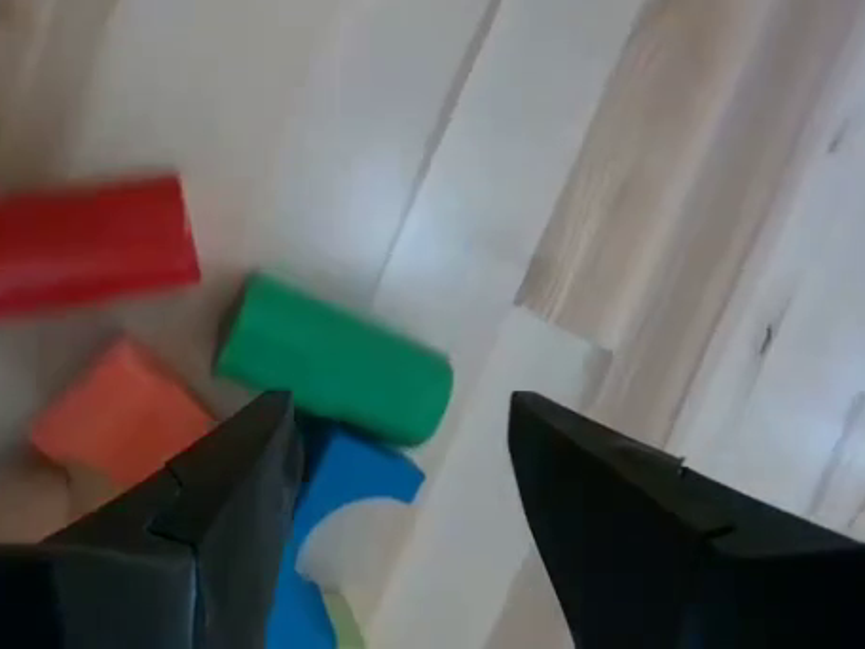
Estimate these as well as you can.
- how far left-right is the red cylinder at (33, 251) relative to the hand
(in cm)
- Left: 8.2 centimeters
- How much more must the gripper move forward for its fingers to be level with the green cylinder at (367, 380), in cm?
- 4.8 centimeters
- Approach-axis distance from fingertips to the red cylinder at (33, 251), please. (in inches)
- 1.5 inches
